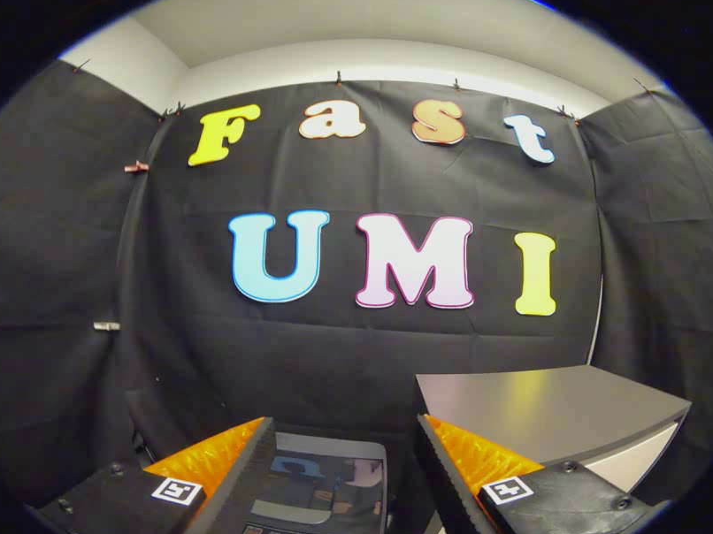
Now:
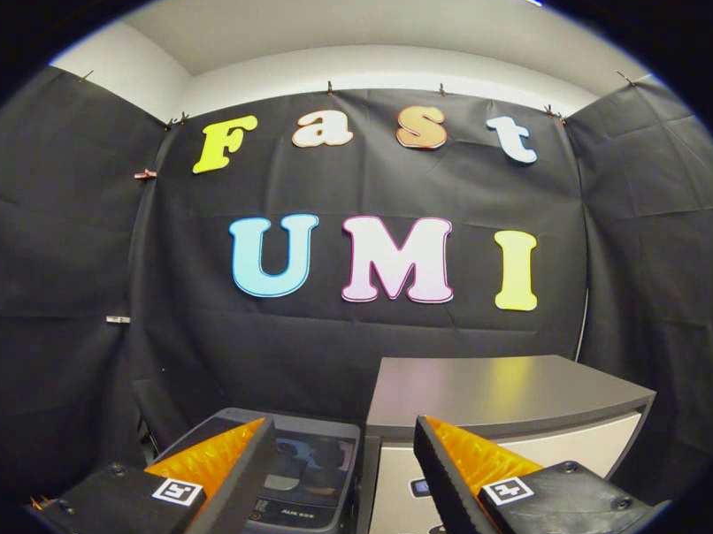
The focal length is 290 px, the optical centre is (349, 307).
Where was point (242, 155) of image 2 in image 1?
[243, 146]
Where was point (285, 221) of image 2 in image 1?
[292, 218]
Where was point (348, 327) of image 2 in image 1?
[360, 335]
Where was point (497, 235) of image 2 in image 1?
[517, 237]
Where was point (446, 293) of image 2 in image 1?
[466, 298]
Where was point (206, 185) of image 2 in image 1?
[203, 178]
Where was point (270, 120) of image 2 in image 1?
[274, 110]
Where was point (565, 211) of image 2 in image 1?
[581, 214]
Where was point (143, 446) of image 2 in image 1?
[139, 456]
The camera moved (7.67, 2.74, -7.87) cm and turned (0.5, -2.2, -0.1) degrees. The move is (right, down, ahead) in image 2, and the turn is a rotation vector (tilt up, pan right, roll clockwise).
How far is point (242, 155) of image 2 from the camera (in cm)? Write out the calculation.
Match in image 1: (243, 146)
Lens distortion: too large to triangulate
Depth by eye ≈ 97.8 cm
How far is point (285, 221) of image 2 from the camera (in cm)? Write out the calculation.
Match in image 1: (292, 218)
Lens distortion: too large to triangulate
Depth by eye ≈ 95.0 cm
